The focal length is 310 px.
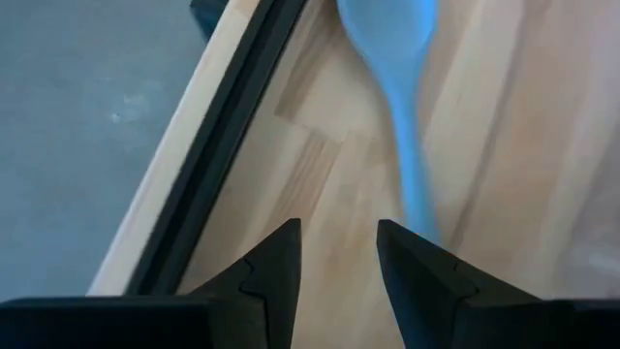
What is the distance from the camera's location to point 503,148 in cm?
19.0

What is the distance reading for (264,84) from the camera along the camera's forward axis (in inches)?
7.08

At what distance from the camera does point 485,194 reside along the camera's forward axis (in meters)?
0.19

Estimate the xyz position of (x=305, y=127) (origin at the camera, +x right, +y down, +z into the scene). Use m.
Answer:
(-0.004, -0.029, 0.181)

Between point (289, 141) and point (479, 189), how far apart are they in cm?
11.7

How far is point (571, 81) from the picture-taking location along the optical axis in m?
0.20

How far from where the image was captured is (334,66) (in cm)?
18.5

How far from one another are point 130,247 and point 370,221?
0.13 m

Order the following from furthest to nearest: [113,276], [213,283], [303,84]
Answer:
[303,84], [113,276], [213,283]

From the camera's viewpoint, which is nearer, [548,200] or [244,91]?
[244,91]

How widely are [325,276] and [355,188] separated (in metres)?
0.05

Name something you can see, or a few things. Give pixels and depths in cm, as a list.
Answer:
- blue-grey spoon (397,115): 17.0 cm
- black frame rail (218,145): 16.2 cm

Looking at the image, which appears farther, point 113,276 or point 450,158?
point 450,158

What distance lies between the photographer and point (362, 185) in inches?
7.12

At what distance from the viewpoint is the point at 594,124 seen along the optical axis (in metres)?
0.20

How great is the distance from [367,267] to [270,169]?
78 mm

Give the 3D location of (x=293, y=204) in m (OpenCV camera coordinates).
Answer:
(-0.011, 0.015, 0.177)

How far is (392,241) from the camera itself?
90 mm
